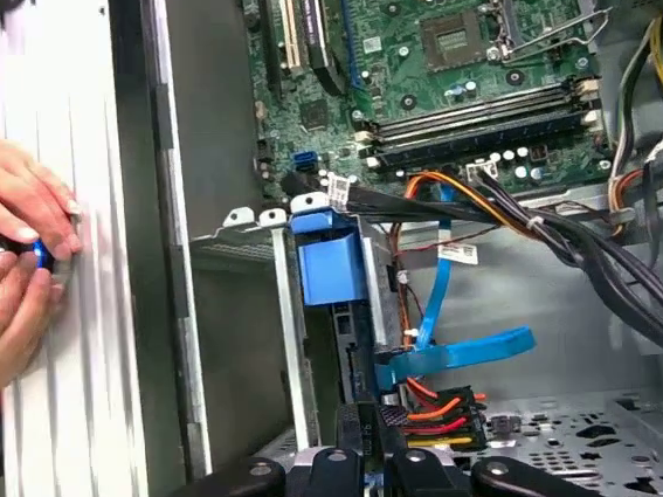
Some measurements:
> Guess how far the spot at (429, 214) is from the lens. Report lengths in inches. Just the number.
11.1
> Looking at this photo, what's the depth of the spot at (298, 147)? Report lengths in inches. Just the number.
14.3
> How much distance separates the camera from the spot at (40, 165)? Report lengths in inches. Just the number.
17.2
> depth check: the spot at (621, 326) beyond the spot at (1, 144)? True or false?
False
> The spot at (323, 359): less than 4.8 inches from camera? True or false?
False
